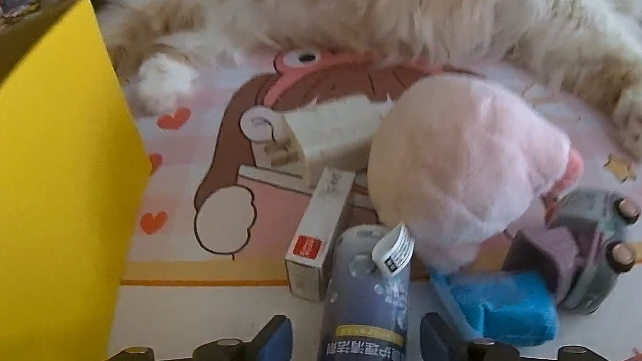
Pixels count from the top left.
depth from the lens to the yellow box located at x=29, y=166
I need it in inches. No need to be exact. Approximately 4in
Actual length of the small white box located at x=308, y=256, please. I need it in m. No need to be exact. Approximately 0.06m
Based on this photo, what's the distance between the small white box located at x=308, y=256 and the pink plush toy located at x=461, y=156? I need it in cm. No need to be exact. Approximately 7cm
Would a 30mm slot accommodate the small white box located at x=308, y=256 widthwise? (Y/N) Y
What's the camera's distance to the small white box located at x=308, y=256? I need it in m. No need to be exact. Approximately 0.16m
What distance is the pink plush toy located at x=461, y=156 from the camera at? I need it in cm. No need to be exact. Approximately 14cm
